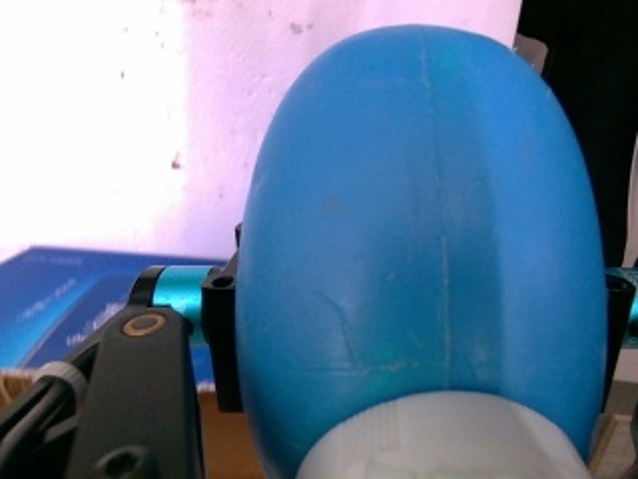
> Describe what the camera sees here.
A smooth, rounded blue object fills the middle of the view, with a pale rounded piece in front of it at the bottom. Black gripper parts with shiny teal fittings are on both sides. Behind them are a blue printed item on the left, a pale wall with dark marks and a black area at the upper right.
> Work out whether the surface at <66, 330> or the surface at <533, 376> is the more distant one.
surface at <66, 330>
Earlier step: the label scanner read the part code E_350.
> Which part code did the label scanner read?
The label scanner read the part code E_350.
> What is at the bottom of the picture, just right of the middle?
A whitish, rounded cap-like piece
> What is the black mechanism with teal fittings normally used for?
Gripping and holding objects
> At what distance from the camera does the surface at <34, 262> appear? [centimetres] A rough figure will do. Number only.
36
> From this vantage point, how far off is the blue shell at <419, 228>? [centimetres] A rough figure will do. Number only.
6
